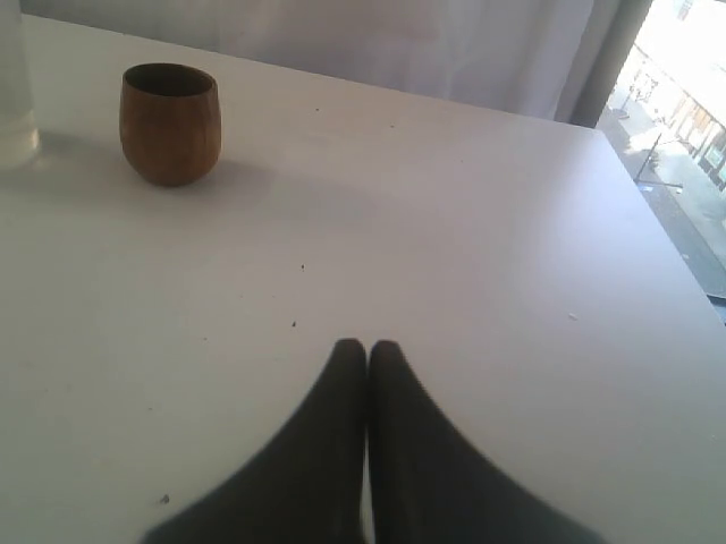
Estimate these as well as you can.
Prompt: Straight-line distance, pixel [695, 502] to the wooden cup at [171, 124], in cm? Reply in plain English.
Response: About 39.7 centimeters, straight-line.

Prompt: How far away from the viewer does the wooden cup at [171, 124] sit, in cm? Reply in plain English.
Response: The wooden cup at [171, 124] sits about 40.6 centimeters away.

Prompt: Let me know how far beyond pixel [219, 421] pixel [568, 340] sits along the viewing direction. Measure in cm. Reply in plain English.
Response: It's 9.1 centimeters farther away.

